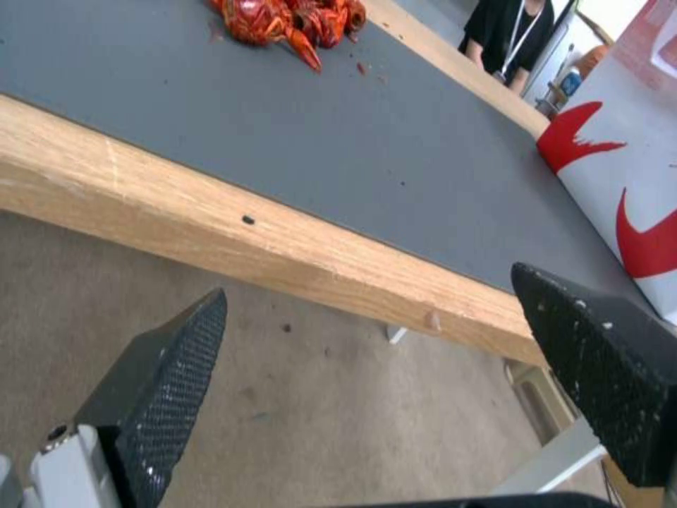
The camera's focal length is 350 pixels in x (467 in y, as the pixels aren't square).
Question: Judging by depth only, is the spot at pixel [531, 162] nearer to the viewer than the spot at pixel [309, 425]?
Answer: yes

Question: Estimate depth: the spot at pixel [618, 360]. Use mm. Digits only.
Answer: 75

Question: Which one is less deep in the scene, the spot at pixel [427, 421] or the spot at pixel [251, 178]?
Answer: spot at pixel [251, 178]

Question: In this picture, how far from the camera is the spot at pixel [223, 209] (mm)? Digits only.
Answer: 163

